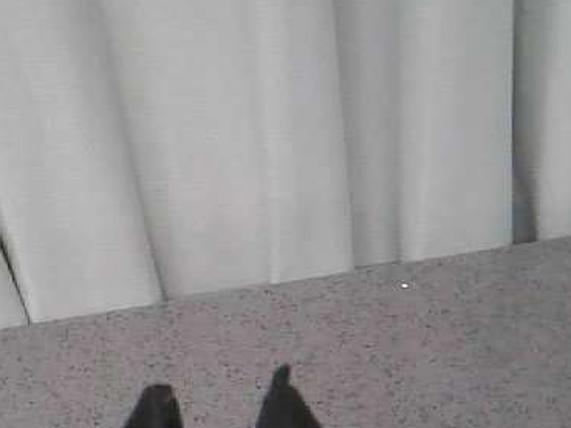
How far off is the point at x=324, y=122 from whoever took this picture? Roughly is fine. Use a full sentence.
=> From the viewpoint of this photo, the point at x=324, y=122 is 22 inches away.
Along the viewing direction, how far away is the point at x=336, y=285? Roughly is fine. Tell me briefly.
=> The point at x=336, y=285 sits 24 inches from the camera.
Work out whether the point at x=161, y=407 or the point at x=212, y=152 is the more distant one. Use a full sentence.
=> Between the point at x=161, y=407 and the point at x=212, y=152, the one lying at greater depth is the point at x=212, y=152.
Give me the depth of the point at x=362, y=139. Roughly is fine. Use a full sentence.
=> Seen from the camera, the point at x=362, y=139 lies at a depth of 23 inches.
